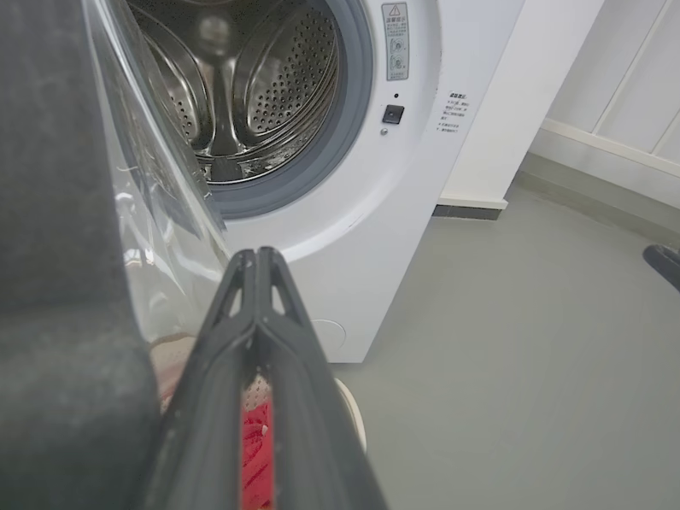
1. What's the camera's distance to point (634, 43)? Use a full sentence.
The camera sees point (634, 43) at a depth of 1.502m.
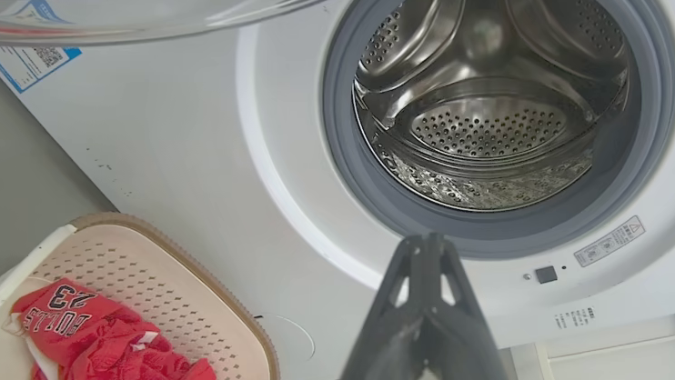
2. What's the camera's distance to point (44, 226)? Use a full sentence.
The camera sees point (44, 226) at a depth of 0.560m.
